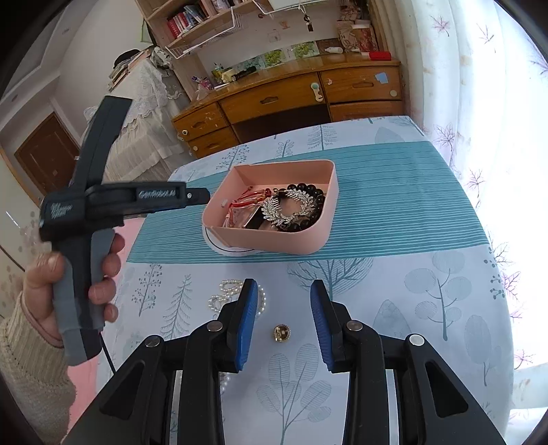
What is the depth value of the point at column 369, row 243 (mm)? Roughly 237 mm.
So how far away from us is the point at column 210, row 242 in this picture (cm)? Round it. The depth is 33 cm.
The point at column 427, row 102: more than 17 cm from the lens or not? Yes
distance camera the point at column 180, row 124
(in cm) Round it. I'd estimate 97 cm.
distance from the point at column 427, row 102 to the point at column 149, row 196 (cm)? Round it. Best guess: 71 cm.
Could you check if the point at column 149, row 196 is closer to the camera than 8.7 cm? No
